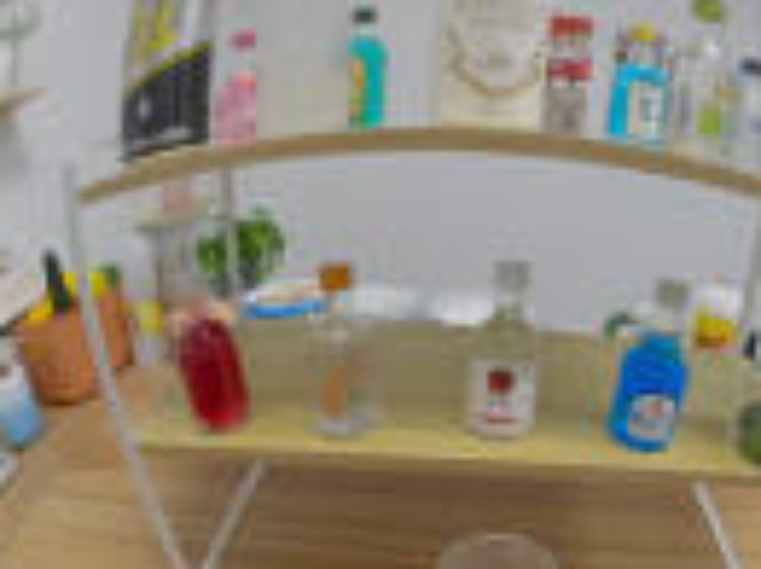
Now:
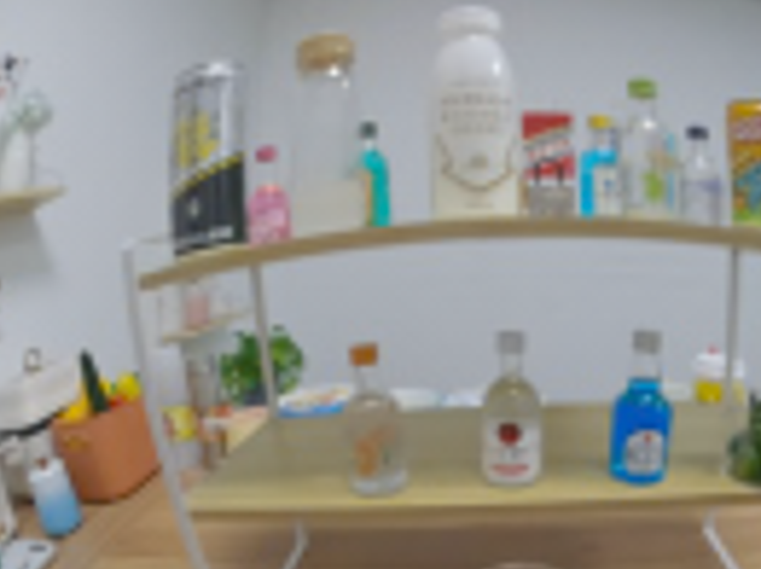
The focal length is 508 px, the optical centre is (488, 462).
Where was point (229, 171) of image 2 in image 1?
[192, 62]
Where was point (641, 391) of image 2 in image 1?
[658, 350]
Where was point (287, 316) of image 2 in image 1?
[267, 200]
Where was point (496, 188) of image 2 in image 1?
[516, 95]
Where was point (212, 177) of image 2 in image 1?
[171, 69]
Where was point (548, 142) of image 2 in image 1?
[564, 45]
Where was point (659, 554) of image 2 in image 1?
[642, 500]
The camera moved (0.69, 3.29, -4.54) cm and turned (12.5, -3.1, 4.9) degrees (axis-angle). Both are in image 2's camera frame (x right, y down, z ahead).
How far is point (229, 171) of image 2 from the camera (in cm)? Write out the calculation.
Match in image 1: (192, 62)
Lens distortion: too large to triangulate
Estimated depth: about 25.3 cm
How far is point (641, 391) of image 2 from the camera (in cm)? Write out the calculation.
Match in image 1: (658, 350)
Lens distortion: too large to triangulate
Estimated depth: about 31.2 cm
